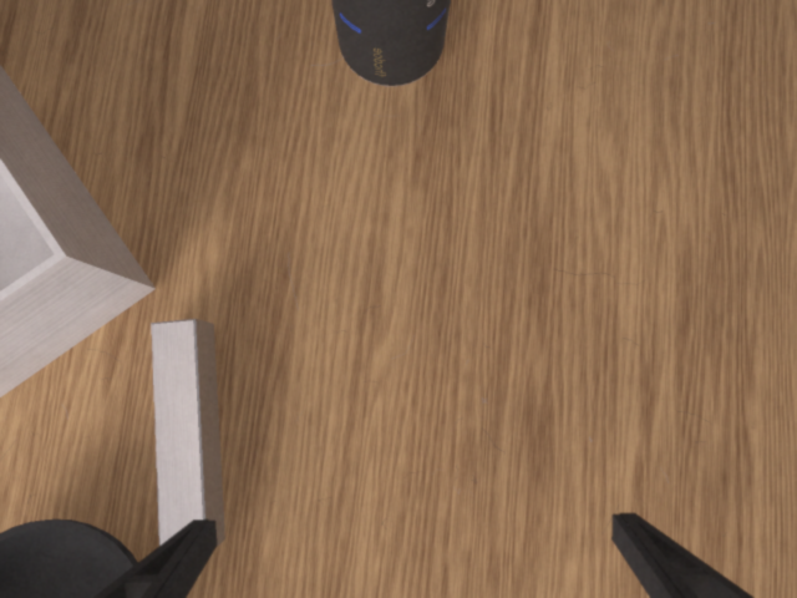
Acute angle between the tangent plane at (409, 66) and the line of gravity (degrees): 0 degrees
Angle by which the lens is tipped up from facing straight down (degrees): 8 degrees
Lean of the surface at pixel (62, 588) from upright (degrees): 90 degrees
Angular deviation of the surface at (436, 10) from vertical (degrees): 0 degrees
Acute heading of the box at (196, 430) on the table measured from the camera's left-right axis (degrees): 84 degrees
